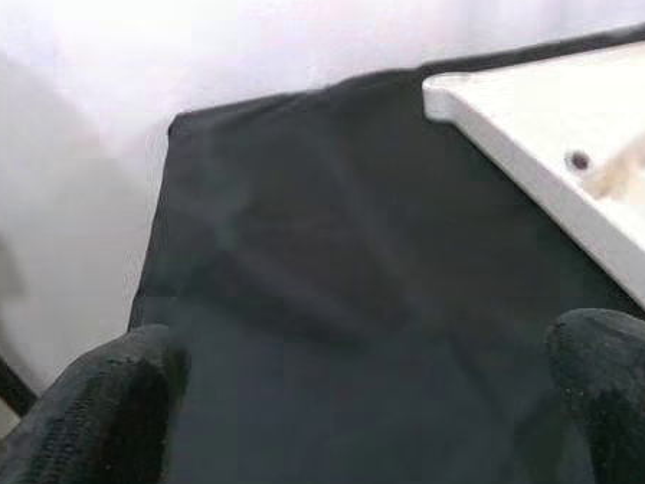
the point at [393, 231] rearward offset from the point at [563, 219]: 6 cm
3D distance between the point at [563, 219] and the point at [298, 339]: 19 cm
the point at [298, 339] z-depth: 35 cm
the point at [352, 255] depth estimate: 43 cm
